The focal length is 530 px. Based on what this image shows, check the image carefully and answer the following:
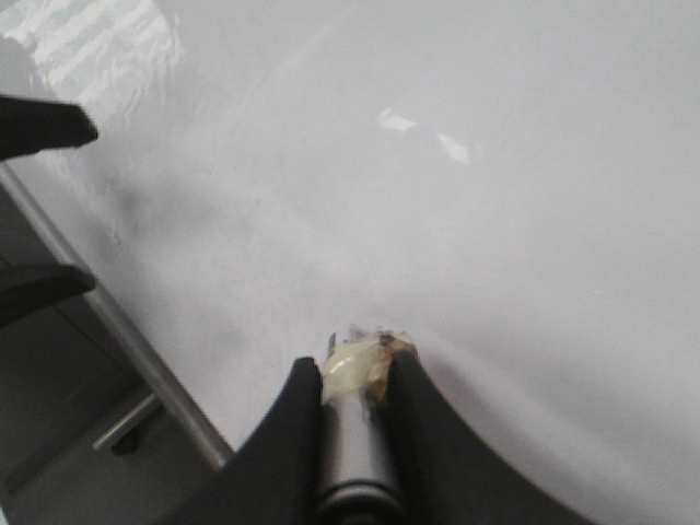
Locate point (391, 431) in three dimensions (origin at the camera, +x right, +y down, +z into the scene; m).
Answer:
(0.007, 0.032, 0.096)

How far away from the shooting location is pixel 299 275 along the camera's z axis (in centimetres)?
25.0

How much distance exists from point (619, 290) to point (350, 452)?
0.362 feet

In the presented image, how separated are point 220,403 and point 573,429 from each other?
0.631ft

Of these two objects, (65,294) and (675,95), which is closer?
(675,95)

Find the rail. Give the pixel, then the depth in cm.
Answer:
(132, 350), 35.2 cm

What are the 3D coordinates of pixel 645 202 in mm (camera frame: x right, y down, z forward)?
(83, -14, 154)

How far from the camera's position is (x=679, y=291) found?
0.150m

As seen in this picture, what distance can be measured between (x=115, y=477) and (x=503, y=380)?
4.603 ft

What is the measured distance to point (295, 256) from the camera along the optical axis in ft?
0.823

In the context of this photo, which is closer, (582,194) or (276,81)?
(582,194)

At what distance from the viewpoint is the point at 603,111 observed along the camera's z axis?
0.525 feet

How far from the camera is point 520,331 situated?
0.593 ft

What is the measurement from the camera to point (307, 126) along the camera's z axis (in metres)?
0.242

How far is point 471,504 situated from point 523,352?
12.5 cm

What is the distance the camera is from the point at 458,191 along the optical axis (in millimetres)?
193

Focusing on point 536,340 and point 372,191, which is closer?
point 536,340

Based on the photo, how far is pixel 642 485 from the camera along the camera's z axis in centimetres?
15.9
